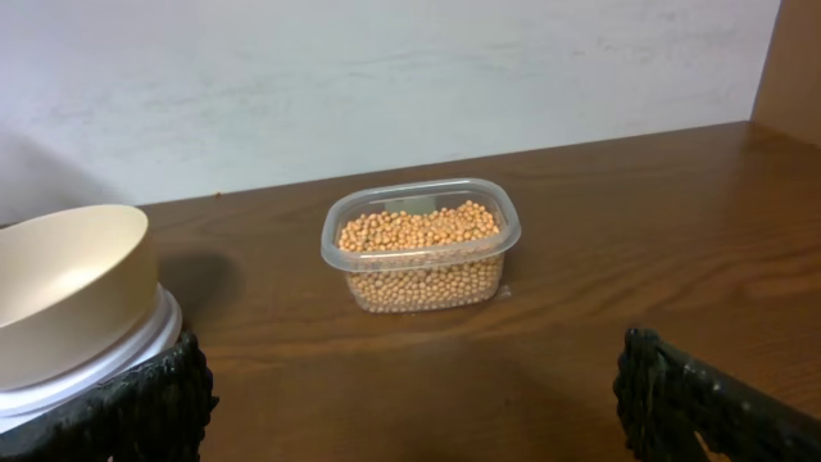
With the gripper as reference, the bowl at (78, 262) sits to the left.
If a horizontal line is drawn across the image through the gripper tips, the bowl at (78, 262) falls above it.
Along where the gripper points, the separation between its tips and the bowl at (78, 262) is 25.3 cm.
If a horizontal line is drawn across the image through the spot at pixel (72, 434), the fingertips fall above it.
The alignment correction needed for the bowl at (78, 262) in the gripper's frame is 29.8 cm to the left and 11.2 cm down.
